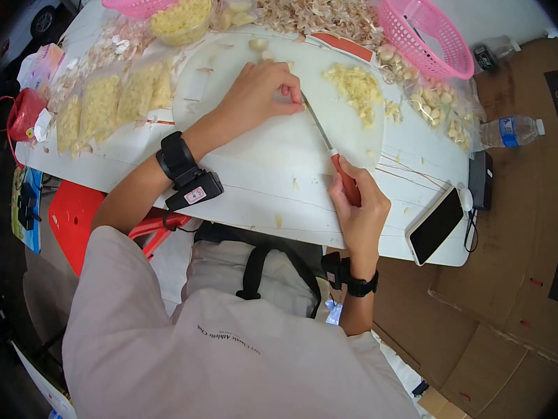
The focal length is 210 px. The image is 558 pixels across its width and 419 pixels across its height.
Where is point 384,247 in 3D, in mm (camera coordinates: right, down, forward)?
(193, 70, 353)

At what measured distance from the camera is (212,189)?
0.794ft

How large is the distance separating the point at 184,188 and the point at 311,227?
0.176 m

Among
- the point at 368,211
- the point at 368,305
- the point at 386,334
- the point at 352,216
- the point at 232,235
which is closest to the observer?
the point at 368,211

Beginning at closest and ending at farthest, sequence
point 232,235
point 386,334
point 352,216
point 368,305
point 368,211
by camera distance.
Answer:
point 368,211 → point 352,216 → point 368,305 → point 232,235 → point 386,334

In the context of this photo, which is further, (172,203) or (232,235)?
(232,235)

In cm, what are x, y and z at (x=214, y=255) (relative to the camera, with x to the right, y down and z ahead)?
(-12.5, 8.8, 39.3)

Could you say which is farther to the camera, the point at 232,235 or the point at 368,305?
the point at 232,235

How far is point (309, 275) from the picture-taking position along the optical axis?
1.345 feet

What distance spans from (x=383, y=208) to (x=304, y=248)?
22.0 centimetres

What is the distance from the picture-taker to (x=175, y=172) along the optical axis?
21.3 centimetres

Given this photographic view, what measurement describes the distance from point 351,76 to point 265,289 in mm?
372

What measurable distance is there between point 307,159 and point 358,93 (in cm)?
13.5

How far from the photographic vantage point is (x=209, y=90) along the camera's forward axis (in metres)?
0.256

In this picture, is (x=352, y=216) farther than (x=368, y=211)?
Yes

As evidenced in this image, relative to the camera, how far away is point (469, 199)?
1.058 feet

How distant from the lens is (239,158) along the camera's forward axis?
10.52 inches

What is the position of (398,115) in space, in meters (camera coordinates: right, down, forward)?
(0.207, -0.164, 0.303)

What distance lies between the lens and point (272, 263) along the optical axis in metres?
0.383

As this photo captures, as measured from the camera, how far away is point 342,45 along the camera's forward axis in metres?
0.272

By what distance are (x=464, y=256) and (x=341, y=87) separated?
45.8cm

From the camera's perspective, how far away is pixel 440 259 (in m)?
0.357

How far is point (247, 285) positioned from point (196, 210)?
15.1 cm
